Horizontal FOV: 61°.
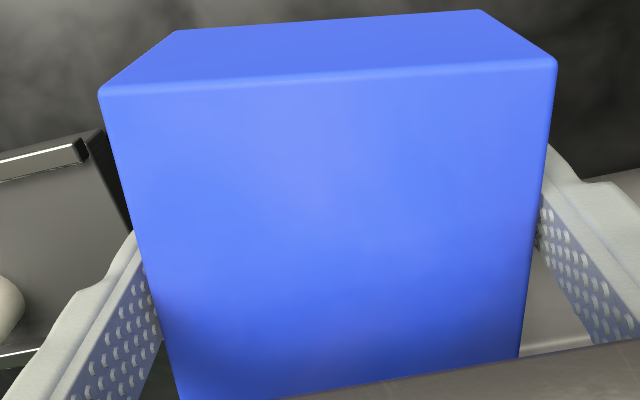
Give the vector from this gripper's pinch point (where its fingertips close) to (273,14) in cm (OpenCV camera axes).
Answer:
(-2.9, -10.2, 13.3)

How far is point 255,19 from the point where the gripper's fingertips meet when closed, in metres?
0.172

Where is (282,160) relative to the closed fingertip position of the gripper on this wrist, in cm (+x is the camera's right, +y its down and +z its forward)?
(-1.2, -1.2, -4.1)

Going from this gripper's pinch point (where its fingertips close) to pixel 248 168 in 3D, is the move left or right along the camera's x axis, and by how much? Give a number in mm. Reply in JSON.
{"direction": "left", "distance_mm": 19}

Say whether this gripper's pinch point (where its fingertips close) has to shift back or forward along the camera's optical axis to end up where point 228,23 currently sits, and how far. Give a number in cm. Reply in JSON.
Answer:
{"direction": "forward", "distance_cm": 13.6}

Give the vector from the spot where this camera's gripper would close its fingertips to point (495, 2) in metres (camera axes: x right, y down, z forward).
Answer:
(0.087, -0.107, 0.128)

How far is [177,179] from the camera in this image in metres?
0.114

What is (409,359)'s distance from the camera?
13.7cm

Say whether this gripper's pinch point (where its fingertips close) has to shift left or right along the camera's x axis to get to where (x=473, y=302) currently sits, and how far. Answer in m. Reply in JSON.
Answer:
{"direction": "right", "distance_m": 0.032}

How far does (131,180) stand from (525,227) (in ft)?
0.281

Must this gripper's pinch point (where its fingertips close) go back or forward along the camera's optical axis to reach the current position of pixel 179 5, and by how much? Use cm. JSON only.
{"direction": "forward", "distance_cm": 13.2}

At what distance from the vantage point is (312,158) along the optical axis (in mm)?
111

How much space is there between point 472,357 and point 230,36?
0.340 feet

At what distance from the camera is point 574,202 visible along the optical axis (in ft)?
0.356

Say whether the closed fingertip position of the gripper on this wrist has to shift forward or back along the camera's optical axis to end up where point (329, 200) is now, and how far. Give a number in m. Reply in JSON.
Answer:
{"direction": "back", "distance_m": 0.037}

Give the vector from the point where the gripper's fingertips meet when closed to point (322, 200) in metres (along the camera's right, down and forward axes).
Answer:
(-0.004, -0.004, -0.037)

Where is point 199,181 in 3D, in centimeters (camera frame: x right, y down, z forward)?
(-2.5, -0.4, 11.4)

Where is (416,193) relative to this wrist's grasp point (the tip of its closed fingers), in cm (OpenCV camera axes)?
(1.6, -0.5, -3.8)

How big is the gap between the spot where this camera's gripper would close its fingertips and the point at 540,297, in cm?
26.4

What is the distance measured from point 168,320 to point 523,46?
0.335 ft
